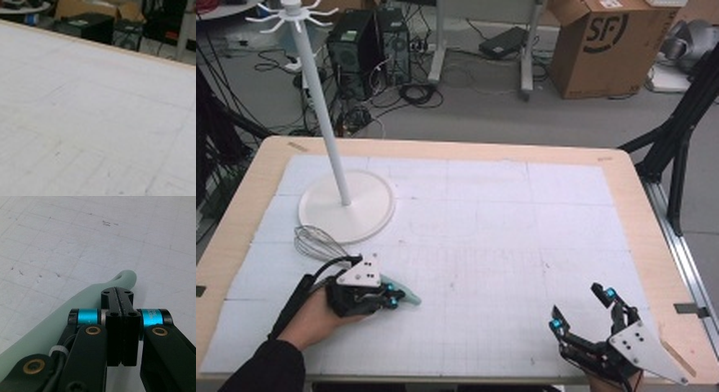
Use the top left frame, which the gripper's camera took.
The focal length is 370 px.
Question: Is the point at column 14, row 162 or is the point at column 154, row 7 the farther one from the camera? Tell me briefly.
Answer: The point at column 154, row 7 is the farther one.

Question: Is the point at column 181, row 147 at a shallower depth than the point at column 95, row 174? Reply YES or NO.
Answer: NO

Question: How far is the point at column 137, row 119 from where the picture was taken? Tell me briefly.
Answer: 35.0 cm, roughly.

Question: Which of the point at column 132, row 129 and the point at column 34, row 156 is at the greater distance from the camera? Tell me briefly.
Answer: The point at column 132, row 129 is further away.

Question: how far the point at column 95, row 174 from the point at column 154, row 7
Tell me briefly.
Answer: Roughly 282.9 cm.

